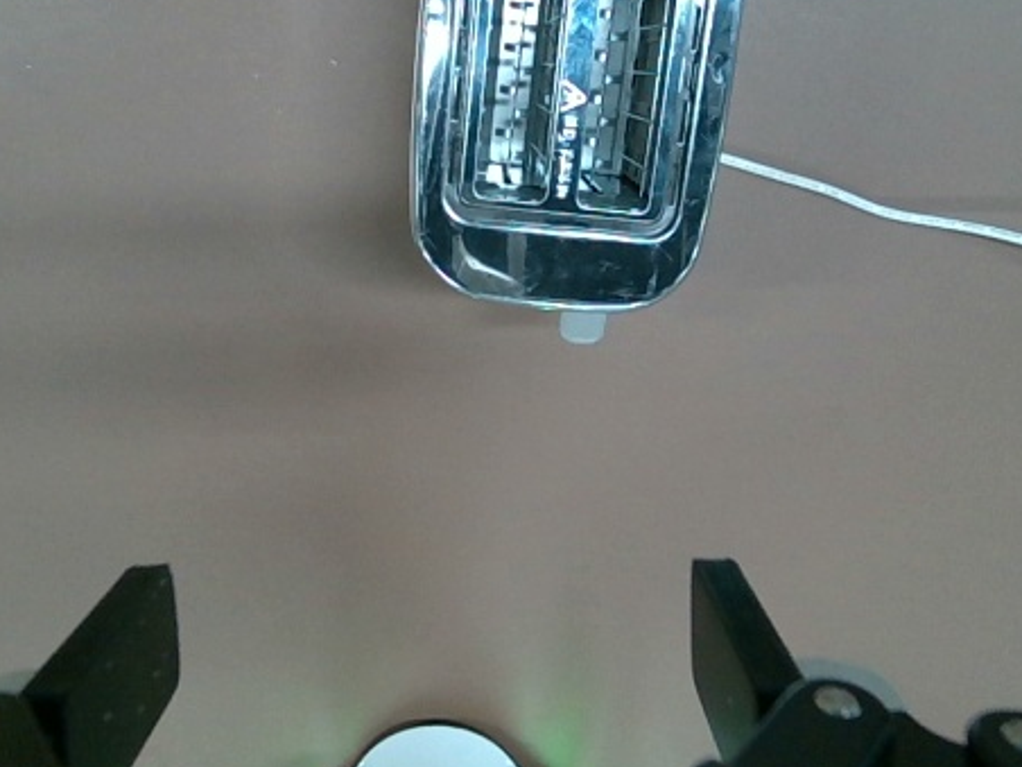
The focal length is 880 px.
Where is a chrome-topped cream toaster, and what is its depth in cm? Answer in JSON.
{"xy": [582, 46], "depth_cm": 42.5}
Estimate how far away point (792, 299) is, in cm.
63.8
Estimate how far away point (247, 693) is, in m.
0.704
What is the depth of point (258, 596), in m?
0.685
